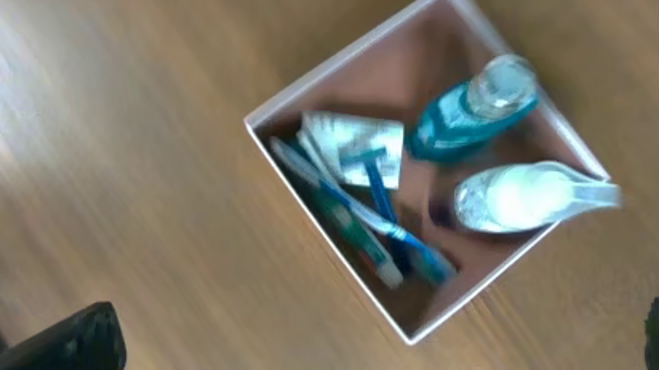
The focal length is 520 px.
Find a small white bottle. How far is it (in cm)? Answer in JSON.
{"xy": [515, 194], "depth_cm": 33.9}
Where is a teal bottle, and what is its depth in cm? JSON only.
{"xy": [466, 109], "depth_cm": 33.1}
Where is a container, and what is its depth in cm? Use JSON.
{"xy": [344, 63], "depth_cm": 38.6}
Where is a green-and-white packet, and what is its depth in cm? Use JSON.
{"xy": [352, 143], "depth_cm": 43.4}
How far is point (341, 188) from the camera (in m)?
0.44
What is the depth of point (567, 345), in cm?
44.7
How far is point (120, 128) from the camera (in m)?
0.45
